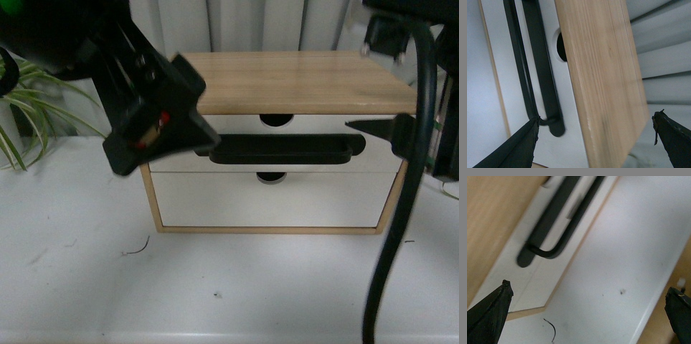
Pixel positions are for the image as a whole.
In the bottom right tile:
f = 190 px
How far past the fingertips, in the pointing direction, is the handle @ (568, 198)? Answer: Estimated 12.4 cm.
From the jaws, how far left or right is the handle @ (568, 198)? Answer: About 0.8 cm to the left.
